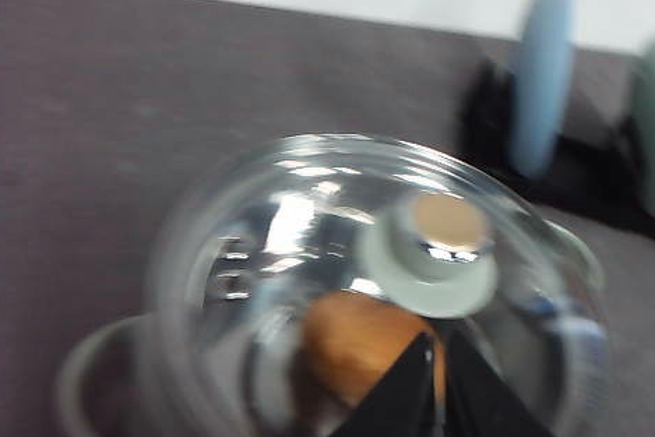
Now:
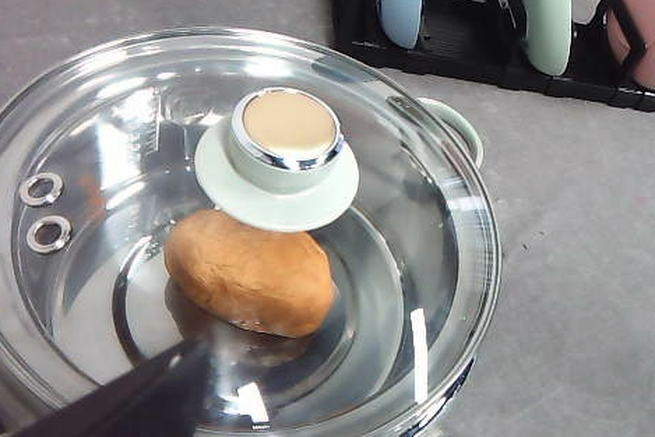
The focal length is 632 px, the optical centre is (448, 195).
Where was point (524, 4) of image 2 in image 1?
[646, 156]
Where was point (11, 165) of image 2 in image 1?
[214, 224]
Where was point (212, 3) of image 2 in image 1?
[365, 120]
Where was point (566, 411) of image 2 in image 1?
out of view
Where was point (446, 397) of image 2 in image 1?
out of view
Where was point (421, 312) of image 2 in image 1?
hidden
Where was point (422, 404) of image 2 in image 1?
out of view
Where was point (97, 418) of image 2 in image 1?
on the gripper
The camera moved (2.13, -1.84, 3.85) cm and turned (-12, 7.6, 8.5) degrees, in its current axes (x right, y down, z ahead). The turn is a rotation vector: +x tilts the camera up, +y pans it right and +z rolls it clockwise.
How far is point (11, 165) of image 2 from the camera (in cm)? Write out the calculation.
In image 1: (214, 224)
Lens distortion: small
With the camera's turn undone = (214, 224) rotated by (12, -7.6, -8.5) degrees = (109, 132)
Disparity in x = 109 − 11 = 98 px
Pixels from centre = 109 − 448 = -339 px
Depth = (focal length × move right − pixels from centre × move ahead) / disparity = (632 × 2.13 − (-339) × 3.85) / 98 = (1346.16 − (-1305.15)) / 98 = 2651.31 / 98 = 27.1 cm
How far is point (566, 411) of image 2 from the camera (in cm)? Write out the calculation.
In image 1: out of view, so can't triangulate
Estimated depth ≈ 45.7 cm
